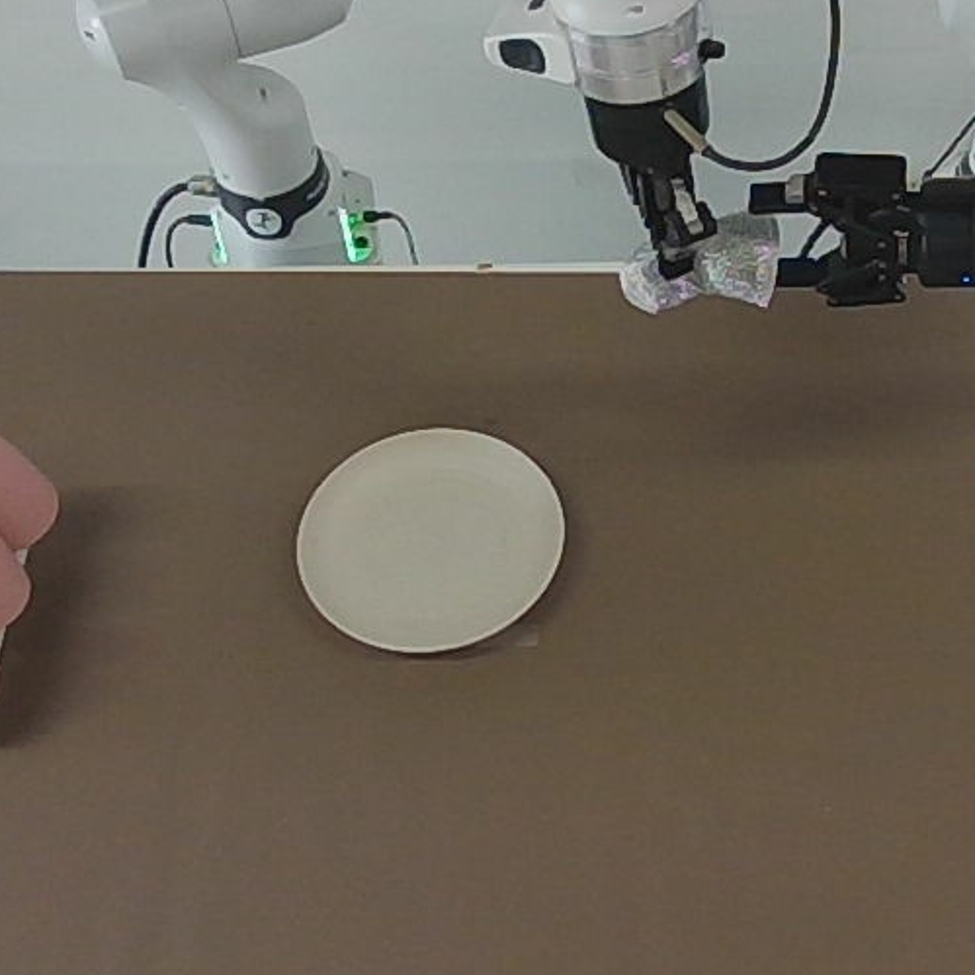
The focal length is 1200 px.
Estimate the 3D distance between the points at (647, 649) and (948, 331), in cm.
47.5
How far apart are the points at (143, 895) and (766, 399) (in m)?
0.68
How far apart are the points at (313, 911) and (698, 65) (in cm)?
63.2
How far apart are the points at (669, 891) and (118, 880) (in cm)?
40.2
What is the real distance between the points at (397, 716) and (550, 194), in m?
1.20
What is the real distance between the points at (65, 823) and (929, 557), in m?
0.72
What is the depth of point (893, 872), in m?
0.89
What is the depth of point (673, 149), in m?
0.72
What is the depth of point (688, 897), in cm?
87.5
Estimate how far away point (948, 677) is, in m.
0.98
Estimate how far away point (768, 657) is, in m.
0.99
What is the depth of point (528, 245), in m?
2.04
